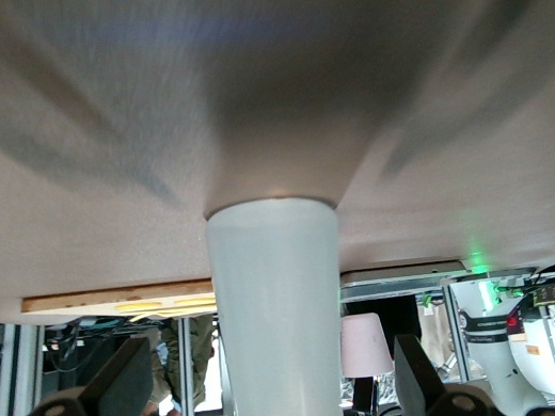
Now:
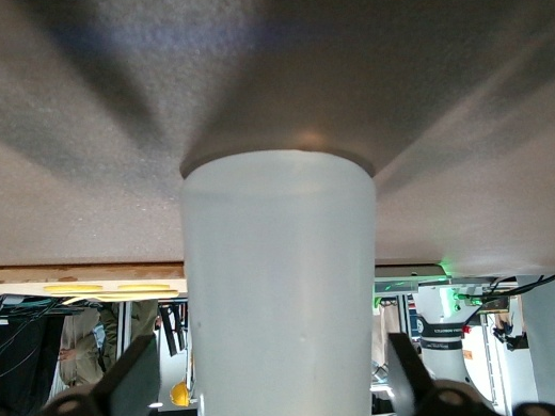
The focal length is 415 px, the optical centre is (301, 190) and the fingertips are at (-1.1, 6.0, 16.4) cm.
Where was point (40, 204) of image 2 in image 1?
[115, 245]
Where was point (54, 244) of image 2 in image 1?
[123, 271]
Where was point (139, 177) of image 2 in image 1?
[178, 223]
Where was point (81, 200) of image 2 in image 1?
[142, 239]
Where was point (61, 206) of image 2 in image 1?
[128, 244]
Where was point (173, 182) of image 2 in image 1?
[200, 224]
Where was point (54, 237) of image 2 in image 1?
[124, 266]
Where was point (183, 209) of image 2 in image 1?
[208, 243]
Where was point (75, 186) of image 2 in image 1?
[137, 232]
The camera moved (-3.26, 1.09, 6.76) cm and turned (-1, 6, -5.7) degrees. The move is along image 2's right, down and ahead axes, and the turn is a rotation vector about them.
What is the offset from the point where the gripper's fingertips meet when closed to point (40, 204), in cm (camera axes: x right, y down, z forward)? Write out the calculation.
In image 1: (115, 245)
Lens distortion: small, but the parallax is too slight for a reliable depth
Depth by eye ≈ 17.9 cm
Right of the camera = (x - centre x) * depth / focal length = (40 - 301) * 17.9 / 415 = -11.3 cm
Down from the camera = (y - centre y) * depth / focal length = (204 - 190) * 17.9 / 415 = 0.6 cm
Offset = (right, down, depth) - fingertips = (-11.3, 0.6, 17.9) - (-1.1, 6.0, 16.4) = (-10.2, -5.4, 1.5) cm
Between the fingers? no
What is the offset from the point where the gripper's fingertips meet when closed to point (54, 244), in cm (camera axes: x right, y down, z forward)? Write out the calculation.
In image 1: (123, 271)
Lens distortion: small
Corrected for the turn = (123, 271) rotated by (1, -6, 5.7) degrees = (62, 246)
Disparity in x = 62 - 54 = 8 px, too small to triangulate
Depth by eye ≈ 28.5 cm
Right of the camera ≈ -17.1 cm
Down from the camera ≈ 3.8 cm
Offset = (right, down, depth) - fingertips = (-17.1, 3.8, 28.5) - (-1.1, 6.0, 16.4) = (-16.0, -2.2, 12.1) cm
Between the fingers? no
